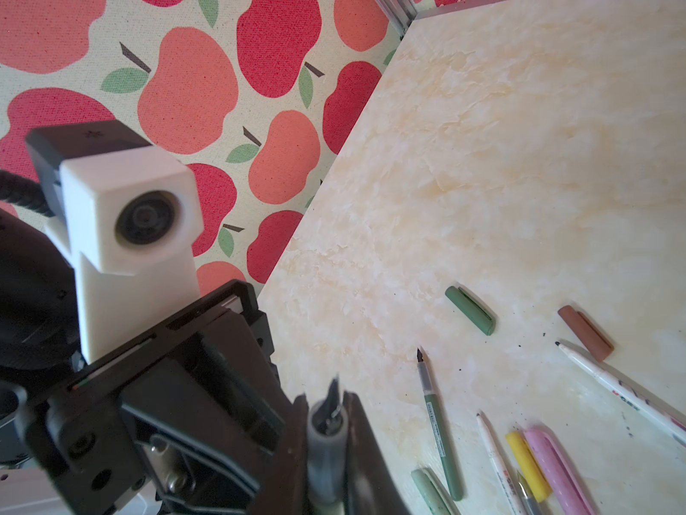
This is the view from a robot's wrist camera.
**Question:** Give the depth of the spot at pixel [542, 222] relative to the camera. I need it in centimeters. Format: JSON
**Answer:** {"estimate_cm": 29.2}

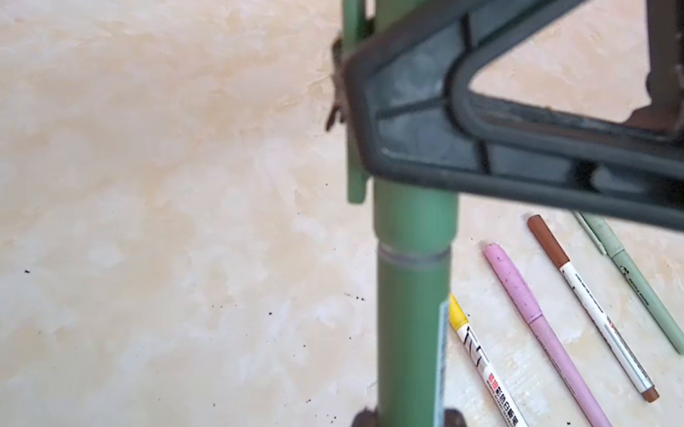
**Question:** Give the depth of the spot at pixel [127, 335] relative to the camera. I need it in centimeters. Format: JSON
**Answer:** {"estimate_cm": 32.6}

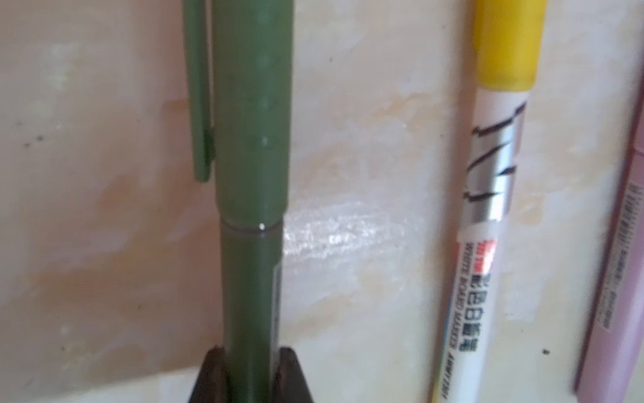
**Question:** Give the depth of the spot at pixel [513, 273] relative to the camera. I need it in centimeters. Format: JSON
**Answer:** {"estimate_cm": 13.2}

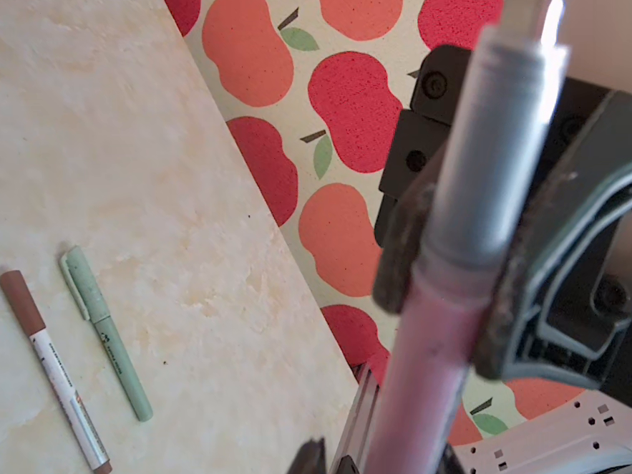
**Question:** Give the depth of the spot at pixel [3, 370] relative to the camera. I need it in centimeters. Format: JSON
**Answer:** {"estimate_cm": 33.5}

